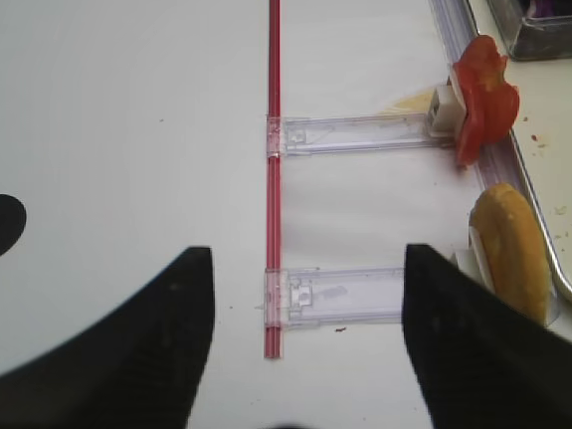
Centering the tool tip on the pale bun calls for a sideways translation of 10.8 cm to the right.
In the gripper's forward direction, the gap from the tips to the pale bun measures 11.5 cm.
